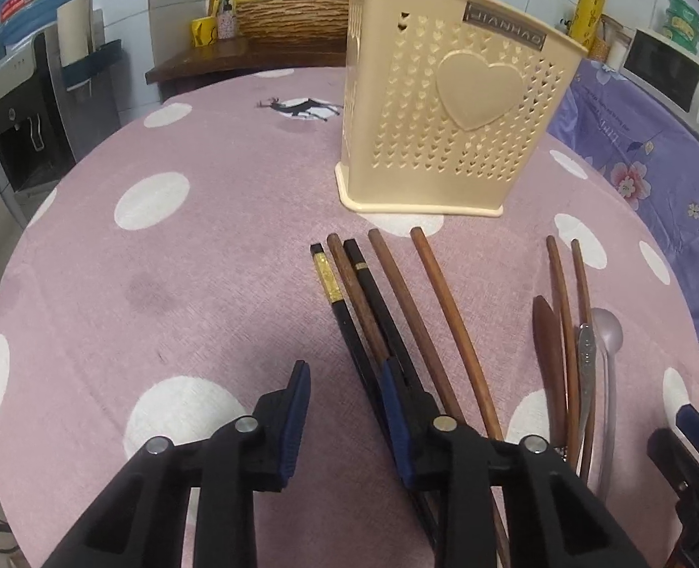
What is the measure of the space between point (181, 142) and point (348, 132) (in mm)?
188

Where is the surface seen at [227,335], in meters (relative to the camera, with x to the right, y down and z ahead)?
(-0.060, 0.025, 0.140)

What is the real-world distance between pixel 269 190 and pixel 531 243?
0.204 m

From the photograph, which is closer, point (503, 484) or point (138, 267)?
point (503, 484)

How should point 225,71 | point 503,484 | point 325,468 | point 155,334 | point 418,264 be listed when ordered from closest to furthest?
point 503,484
point 325,468
point 155,334
point 418,264
point 225,71

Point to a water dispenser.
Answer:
[23, 121]

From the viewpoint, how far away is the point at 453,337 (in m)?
0.152

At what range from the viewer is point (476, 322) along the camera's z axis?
159 millimetres

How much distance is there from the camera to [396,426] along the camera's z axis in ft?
0.279

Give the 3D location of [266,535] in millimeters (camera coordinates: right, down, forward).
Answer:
(-33, 101, 87)

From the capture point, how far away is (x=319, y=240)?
183 mm

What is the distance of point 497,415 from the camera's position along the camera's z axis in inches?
5.02

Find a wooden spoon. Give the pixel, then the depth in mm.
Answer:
(545, 333), 150 mm

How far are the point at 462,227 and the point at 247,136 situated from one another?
213 millimetres

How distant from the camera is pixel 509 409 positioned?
0.424ft

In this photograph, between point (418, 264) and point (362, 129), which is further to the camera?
point (418, 264)

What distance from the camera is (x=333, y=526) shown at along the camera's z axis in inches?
3.68

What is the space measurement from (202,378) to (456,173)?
0.195 m

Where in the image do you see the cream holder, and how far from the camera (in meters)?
(444, 121), 0.154 meters

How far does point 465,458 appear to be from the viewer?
0.205 ft
